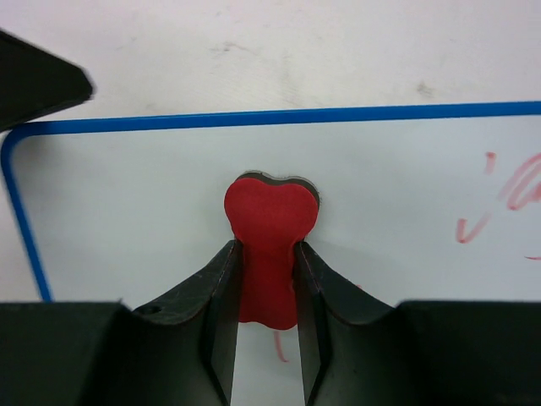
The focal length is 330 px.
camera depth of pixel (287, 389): 19.4 cm
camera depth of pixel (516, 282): 16.7 cm
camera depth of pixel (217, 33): 33.1 cm
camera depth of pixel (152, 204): 14.7 cm
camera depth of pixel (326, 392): 7.0 cm
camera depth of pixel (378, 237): 15.6 cm
